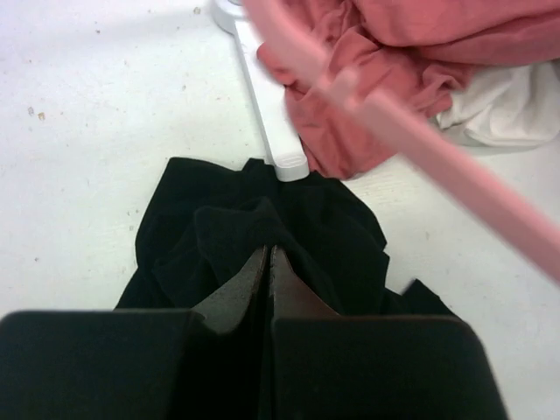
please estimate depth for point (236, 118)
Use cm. Estimated at 32.8 cm.
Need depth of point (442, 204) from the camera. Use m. That's 0.329 m.
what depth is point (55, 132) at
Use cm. 31.4 cm from the camera.
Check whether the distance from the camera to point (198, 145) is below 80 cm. Yes
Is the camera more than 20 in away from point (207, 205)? No
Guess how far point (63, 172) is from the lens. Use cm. Looks like 30.9 cm.
